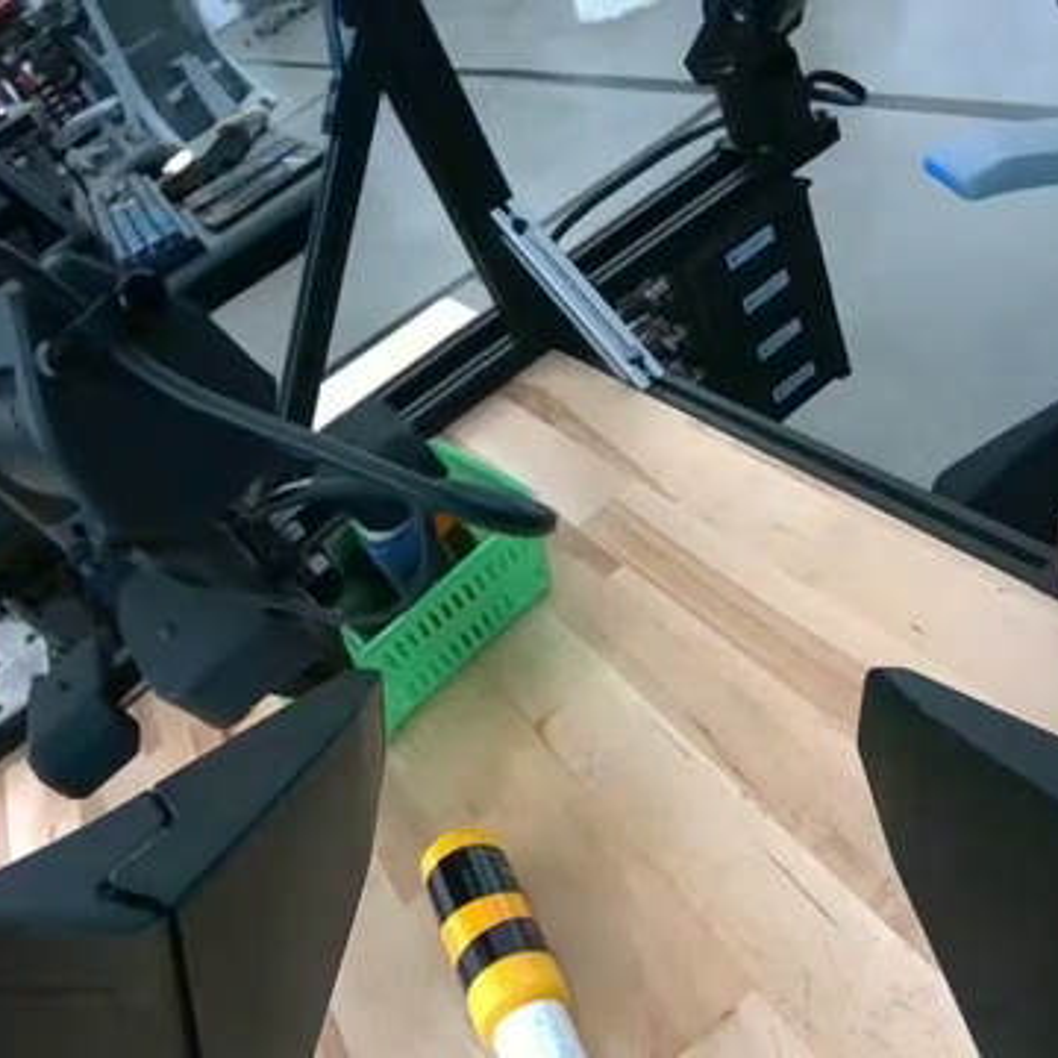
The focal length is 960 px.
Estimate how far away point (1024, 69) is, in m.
2.399
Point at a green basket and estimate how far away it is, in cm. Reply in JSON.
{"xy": [468, 606], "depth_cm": 46.6}
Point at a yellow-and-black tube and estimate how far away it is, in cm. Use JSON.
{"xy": [504, 959], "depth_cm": 32.3}
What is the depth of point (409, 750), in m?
0.456
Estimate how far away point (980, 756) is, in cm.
8.3
